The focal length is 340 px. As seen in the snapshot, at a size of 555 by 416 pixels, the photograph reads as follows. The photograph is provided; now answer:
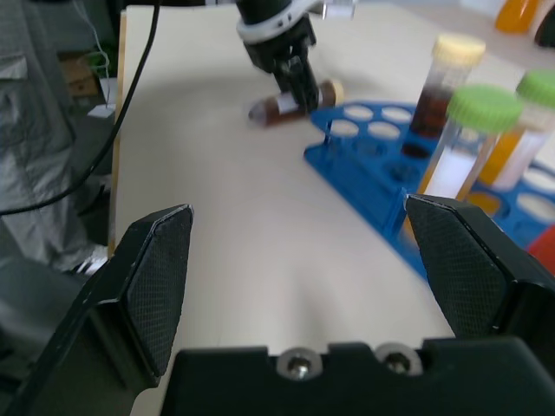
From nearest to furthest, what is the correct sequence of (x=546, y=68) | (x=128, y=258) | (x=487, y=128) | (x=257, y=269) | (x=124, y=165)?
(x=128, y=258) → (x=487, y=128) → (x=257, y=269) → (x=124, y=165) → (x=546, y=68)

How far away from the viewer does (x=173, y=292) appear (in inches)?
3.23

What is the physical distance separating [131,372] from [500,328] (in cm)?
7.2

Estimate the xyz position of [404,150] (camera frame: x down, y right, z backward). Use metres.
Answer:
(-0.046, 0.106, -0.274)

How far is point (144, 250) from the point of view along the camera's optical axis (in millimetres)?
70

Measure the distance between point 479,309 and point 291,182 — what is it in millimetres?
239

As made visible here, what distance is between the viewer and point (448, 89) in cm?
25.2

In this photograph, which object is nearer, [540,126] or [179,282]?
[179,282]

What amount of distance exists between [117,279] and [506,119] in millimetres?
196

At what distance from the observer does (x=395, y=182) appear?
247 mm

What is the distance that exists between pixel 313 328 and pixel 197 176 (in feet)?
0.540

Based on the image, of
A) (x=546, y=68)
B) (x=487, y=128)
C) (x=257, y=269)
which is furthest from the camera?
(x=546, y=68)

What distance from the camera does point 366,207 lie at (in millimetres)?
272

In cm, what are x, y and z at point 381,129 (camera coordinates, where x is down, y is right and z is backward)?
(-8.1, 11.2, -35.3)

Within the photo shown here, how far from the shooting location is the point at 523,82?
21.4cm

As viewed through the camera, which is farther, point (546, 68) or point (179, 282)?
point (546, 68)

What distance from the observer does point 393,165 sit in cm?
26.0

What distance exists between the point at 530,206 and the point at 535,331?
0.274 m

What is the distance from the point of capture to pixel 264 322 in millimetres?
208

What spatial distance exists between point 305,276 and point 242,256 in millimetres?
47

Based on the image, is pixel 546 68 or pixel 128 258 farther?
pixel 546 68

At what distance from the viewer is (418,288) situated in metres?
0.233

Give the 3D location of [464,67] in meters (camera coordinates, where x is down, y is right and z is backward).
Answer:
(-0.099, 0.135, -0.239)
